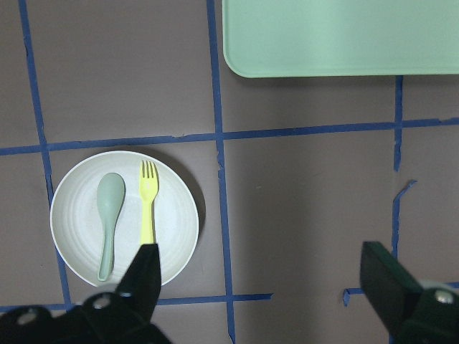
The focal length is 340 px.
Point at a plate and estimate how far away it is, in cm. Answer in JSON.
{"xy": [77, 232], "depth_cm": 46.9}
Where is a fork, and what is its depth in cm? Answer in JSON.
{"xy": [148, 185], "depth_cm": 45.4}
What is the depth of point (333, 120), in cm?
44.6
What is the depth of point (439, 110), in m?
0.44
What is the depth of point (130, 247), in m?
0.48
